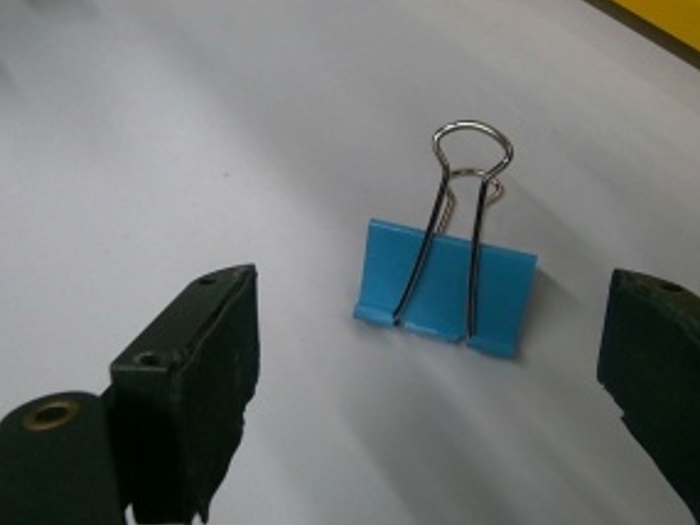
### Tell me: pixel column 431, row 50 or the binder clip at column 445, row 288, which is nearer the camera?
The binder clip at column 445, row 288

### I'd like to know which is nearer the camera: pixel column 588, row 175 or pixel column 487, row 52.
Pixel column 588, row 175

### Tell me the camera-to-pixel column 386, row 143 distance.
Roughly 16.8cm

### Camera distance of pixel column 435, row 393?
Roughly 13.4cm

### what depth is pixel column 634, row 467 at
Roughly 11.9cm

